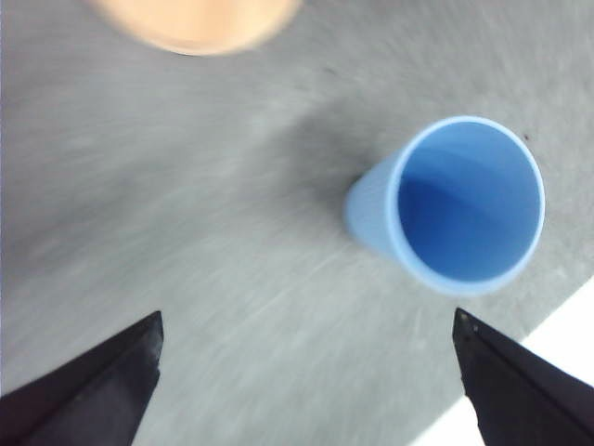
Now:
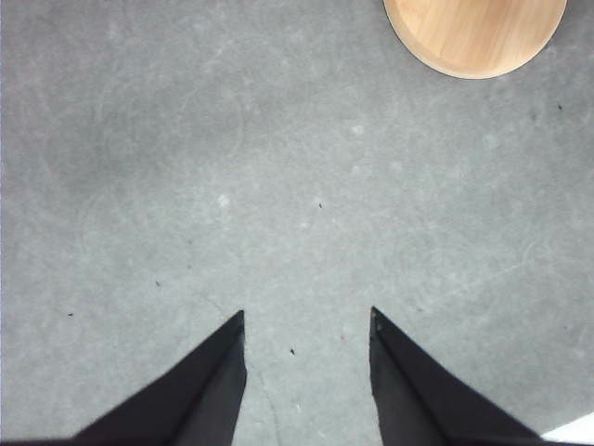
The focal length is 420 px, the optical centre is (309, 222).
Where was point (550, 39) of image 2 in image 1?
out of view
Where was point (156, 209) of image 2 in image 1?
out of view
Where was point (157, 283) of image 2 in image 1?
out of view
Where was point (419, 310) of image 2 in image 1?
[219, 351]
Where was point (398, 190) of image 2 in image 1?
[154, 207]
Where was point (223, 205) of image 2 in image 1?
out of view
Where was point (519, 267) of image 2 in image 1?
[328, 265]
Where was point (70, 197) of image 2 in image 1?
out of view
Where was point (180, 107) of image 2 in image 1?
out of view
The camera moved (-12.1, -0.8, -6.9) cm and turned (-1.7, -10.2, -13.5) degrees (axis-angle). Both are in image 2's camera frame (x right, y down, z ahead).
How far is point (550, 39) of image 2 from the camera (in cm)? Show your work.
In image 1: out of view, so can't triangulate
Depth by eye ≈ 36.0 cm
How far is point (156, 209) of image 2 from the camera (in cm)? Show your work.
In image 1: out of view, so can't triangulate
Depth by eye ≈ 34.5 cm
